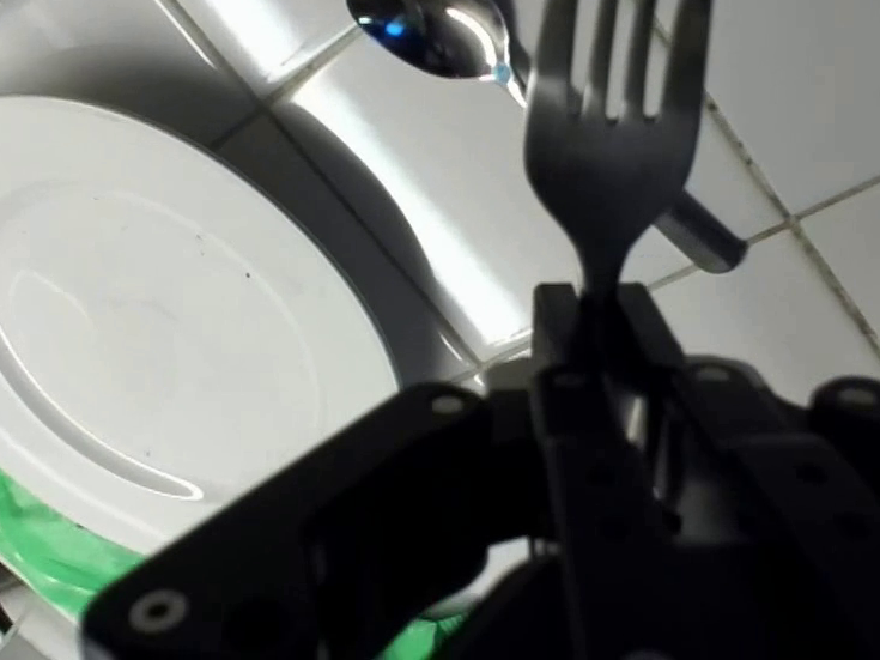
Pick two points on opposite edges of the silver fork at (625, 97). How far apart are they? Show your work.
Actual size ≈ 3.0 cm
Edge pixels: (529, 90), (703, 103)
Size in the image = √((703 − 529)² + (103 − 90)²) = 174 px
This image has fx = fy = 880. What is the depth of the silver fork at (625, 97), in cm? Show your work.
Depth = focal length × actual size ÷ size in the image = 880 × 3.0 ÷ 174 = 15.2 cm
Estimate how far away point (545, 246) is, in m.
0.27
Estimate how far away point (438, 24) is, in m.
0.22
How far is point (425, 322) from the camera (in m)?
0.29
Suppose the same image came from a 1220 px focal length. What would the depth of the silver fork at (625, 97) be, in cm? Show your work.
Depth = focal length × actual size ÷ size in the image = 1220 × 3.0 ÷ 174 = 21.0 cm
